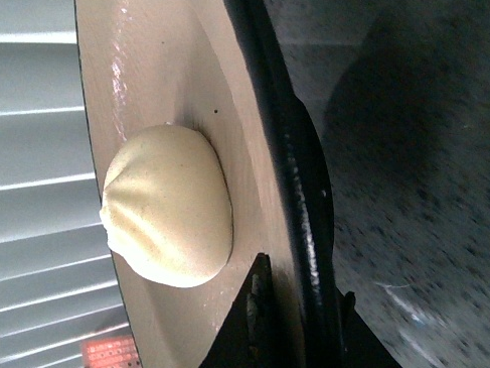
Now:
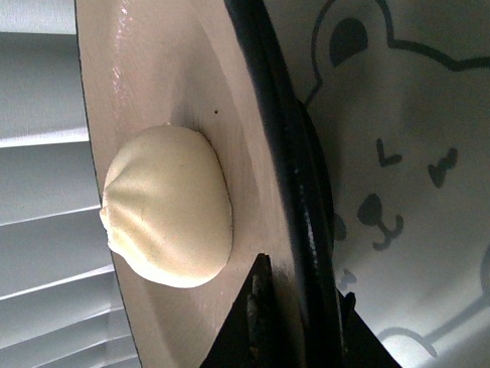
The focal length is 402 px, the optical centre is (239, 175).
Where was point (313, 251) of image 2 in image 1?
on the gripper
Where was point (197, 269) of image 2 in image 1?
moved
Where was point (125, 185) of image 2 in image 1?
moved
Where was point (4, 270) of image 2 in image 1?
[65, 155]
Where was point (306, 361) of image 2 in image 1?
on the gripper
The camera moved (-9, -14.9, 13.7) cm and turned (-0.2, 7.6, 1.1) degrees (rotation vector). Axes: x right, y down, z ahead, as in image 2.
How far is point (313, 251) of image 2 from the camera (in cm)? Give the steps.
Same point in image 1: it moves with the camera, so can't triangulate
Depth by eye ≈ 5.8 cm
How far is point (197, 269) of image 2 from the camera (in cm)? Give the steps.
Same point in image 1: it moved, so can't triangulate
Depth by eye ≈ 13.9 cm
